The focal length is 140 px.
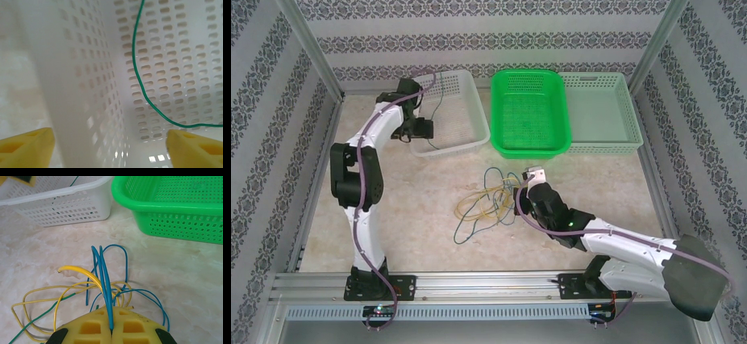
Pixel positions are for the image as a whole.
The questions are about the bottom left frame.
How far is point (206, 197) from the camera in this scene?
0.902ft

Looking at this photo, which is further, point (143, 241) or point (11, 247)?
point (11, 247)

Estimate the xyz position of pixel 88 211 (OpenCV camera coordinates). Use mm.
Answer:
(-49, -102, 282)

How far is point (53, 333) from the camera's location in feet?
0.20

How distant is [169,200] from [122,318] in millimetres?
301

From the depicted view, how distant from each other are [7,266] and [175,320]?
36.0cm

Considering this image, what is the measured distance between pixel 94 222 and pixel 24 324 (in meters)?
0.24

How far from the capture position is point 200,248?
8.82 inches

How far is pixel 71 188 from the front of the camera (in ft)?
0.71

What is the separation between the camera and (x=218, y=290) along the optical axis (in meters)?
0.18

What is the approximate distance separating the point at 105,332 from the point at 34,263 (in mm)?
291

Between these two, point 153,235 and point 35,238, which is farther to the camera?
point 35,238

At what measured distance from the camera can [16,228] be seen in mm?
394

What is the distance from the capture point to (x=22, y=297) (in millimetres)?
258

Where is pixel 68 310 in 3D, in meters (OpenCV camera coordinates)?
(-0.071, 0.080, 0.222)

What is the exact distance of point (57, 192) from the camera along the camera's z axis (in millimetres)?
222

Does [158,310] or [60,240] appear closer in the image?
[158,310]
